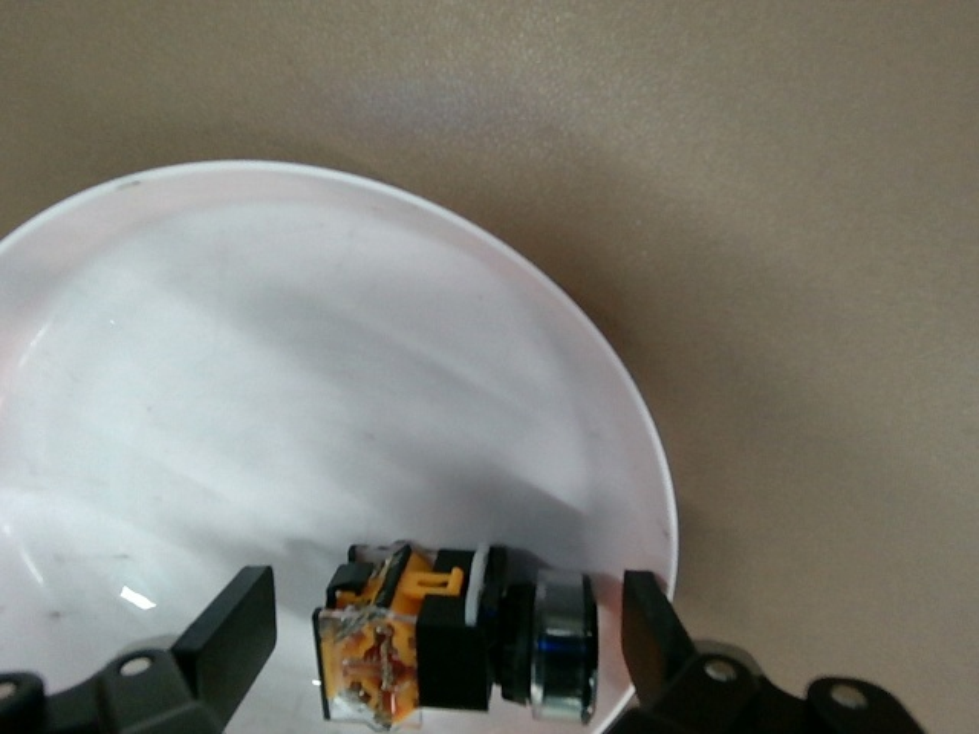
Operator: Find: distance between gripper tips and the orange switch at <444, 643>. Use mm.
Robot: My estimate: 35 mm.
